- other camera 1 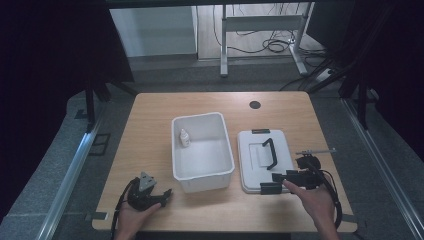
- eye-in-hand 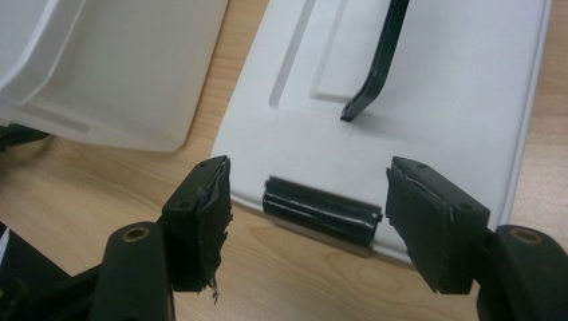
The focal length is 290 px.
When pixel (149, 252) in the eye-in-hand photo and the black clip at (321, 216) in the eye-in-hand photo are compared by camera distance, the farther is the black clip at (321, 216) in the eye-in-hand photo.
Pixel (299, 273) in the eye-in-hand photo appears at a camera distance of nineteen centimetres.
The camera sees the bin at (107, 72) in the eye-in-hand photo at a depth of seventeen centimetres.
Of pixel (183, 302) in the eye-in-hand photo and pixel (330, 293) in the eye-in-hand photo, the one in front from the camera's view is pixel (330, 293) in the eye-in-hand photo.
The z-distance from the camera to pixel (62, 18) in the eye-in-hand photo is fifteen centimetres.
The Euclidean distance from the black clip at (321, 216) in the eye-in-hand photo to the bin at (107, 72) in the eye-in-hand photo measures fifteen centimetres.
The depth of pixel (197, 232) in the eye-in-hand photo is seven centimetres.
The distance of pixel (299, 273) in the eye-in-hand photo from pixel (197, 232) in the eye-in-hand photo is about fourteen centimetres.
